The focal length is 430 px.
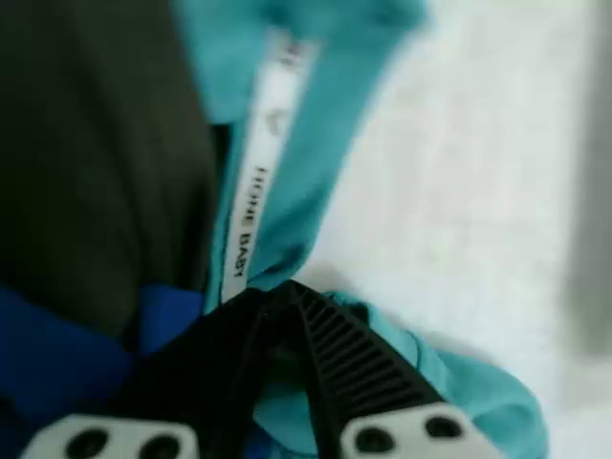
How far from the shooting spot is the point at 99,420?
0.076 meters

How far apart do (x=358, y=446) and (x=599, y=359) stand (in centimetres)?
9.4

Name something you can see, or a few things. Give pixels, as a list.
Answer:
- teal shirt [335,115]
- dark shirt [96,143]
- blue shirt [57,354]

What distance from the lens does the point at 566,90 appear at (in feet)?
0.306

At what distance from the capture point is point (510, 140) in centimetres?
9.9

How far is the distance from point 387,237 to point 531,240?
0.120 ft

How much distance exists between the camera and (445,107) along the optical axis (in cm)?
9.7

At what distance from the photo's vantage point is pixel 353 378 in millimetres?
90

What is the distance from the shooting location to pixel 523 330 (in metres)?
0.123

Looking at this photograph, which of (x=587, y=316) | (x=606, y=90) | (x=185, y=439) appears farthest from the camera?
(x=587, y=316)

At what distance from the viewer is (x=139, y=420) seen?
0.078m

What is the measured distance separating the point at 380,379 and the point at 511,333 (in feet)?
0.179

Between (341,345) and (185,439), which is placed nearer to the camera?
(185,439)

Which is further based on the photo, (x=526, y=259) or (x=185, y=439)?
(x=526, y=259)

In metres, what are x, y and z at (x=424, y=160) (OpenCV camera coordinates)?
(0.028, -0.016, 0.102)

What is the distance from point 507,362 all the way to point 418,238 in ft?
0.170

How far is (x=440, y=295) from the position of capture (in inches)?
4.63

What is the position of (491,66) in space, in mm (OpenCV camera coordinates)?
(40, -35, 93)
